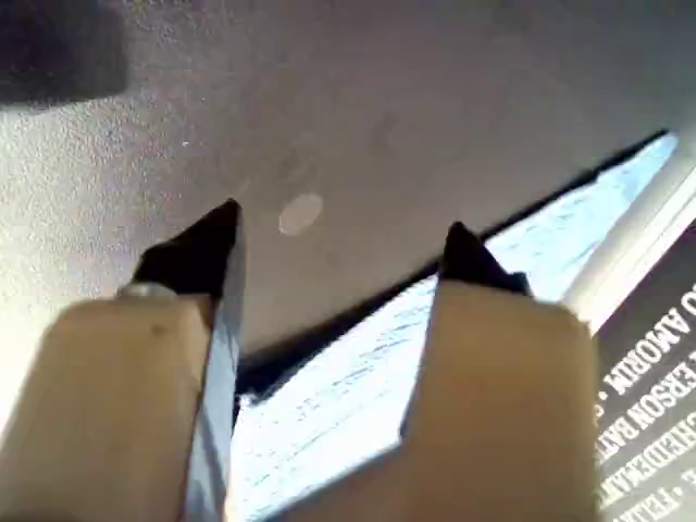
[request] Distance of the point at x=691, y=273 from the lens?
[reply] 56.7 centimeters
